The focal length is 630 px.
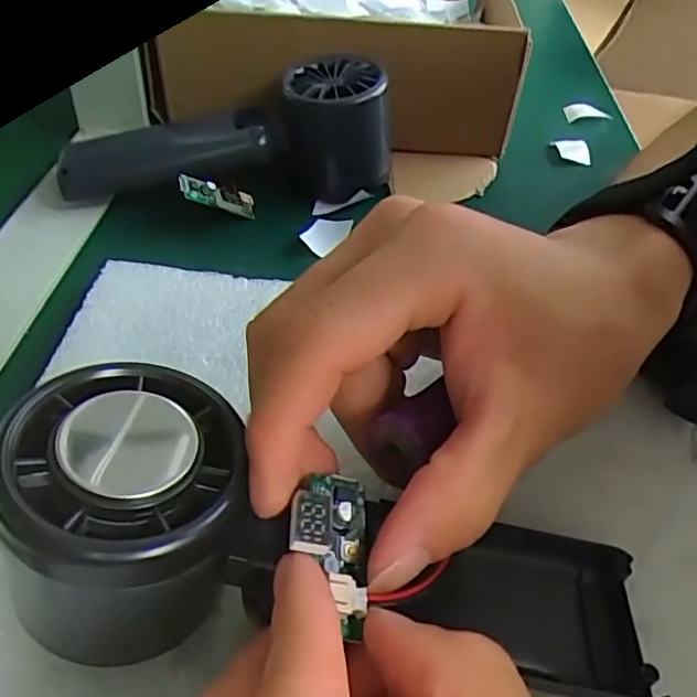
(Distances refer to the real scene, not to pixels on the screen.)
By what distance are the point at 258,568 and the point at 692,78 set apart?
27.33 inches

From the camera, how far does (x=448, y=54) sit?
34.4 centimetres

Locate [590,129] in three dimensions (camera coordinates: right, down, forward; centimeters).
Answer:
(15.9, -14.4, 41.5)

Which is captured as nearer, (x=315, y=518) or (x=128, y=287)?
(x=315, y=518)

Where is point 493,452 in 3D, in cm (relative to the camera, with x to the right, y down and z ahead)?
(3.3, 2.4, 14.3)

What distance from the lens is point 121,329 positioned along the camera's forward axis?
240mm

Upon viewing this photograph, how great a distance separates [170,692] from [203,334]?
0.411ft

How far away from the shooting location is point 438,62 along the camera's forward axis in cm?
35.1

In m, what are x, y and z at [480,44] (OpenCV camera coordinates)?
(0.070, -0.162, 0.335)

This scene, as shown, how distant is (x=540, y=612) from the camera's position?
0.17 metres

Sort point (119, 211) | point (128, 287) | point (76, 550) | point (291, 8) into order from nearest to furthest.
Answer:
point (76, 550) → point (128, 287) → point (119, 211) → point (291, 8)

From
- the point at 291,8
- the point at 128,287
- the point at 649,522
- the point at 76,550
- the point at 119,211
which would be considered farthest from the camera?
the point at 291,8

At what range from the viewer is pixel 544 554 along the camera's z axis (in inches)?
7.12

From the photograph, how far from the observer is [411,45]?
1.113ft

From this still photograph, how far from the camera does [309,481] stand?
0.16m

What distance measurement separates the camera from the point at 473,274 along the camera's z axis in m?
0.14

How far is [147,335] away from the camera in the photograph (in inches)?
9.41

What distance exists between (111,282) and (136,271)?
0.01m

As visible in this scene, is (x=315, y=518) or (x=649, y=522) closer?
(x=315, y=518)

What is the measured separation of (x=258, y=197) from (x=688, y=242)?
19.5 cm

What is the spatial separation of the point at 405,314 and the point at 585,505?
107 mm

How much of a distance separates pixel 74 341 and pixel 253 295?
70 mm

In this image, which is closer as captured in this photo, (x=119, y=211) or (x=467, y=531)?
(x=467, y=531)
